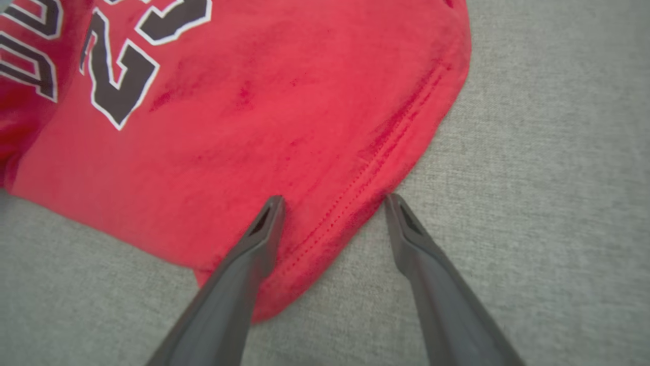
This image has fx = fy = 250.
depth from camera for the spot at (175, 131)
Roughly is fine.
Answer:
Estimated at 5 in.
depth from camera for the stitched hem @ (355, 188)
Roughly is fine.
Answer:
Estimated at 4 in.
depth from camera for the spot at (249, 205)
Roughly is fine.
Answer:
Estimated at 4 in.
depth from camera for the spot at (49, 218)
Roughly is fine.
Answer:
Estimated at 5 in.
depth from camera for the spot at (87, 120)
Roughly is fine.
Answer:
Estimated at 6 in.
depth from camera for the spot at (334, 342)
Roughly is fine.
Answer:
Estimated at 3 in.
